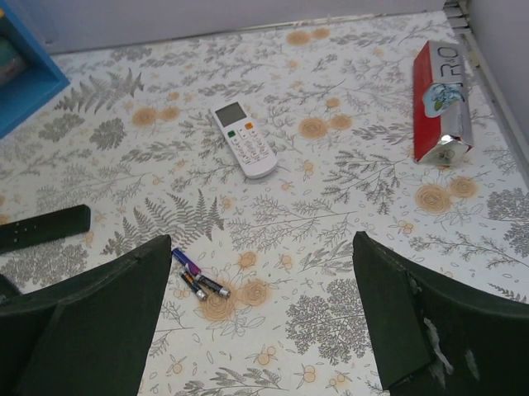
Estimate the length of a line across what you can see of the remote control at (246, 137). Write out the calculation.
Real span ≈ 4.2 cm
Endpoints: (230, 146), (258, 131)
Apparent span = √((258 - 230)² + (146 - 131)²) = 32 px
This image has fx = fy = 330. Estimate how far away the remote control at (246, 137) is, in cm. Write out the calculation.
Depth = focal length · real span / apparent span = 330 · 4.2 / 32 = 43.3 cm
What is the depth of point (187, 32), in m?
0.609
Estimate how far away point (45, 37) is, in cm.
60.0
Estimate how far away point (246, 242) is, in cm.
38.9
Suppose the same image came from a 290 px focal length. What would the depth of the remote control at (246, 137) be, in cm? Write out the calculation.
Depth = focal length · real span / apparent span = 290 · 4.2 / 32 = 38.1 cm
